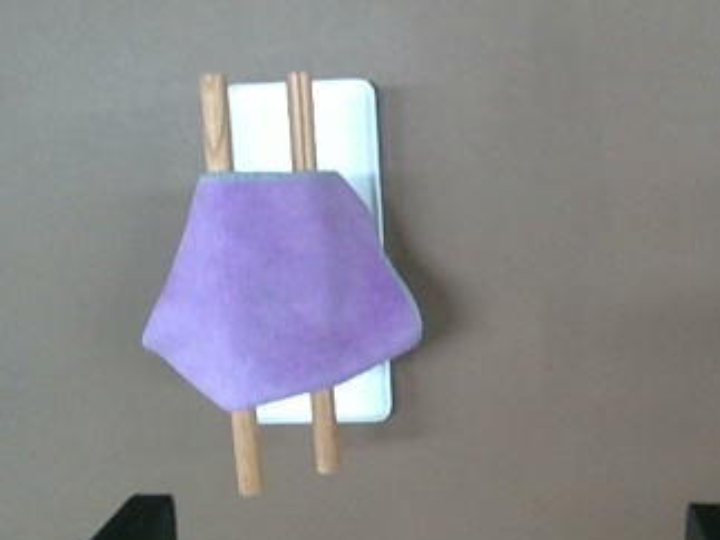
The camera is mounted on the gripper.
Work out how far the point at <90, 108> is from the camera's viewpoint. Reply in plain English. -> The distance from the camera to the point at <90, 108> is 63.7 cm.
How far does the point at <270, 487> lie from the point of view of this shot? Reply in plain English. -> Measured from the camera, the point at <270, 487> is 65.8 cm away.
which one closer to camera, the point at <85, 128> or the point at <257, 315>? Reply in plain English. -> Between the point at <257, 315> and the point at <85, 128>, the nearer to the camera turns out to be the point at <257, 315>.
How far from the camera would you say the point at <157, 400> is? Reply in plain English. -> The point at <157, 400> sits 66.4 cm from the camera.
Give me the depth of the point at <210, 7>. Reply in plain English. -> The camera sees the point at <210, 7> at a depth of 60.7 cm.
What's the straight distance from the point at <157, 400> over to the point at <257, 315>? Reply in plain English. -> From the point at <157, 400> to the point at <257, 315> it is 20.2 cm.
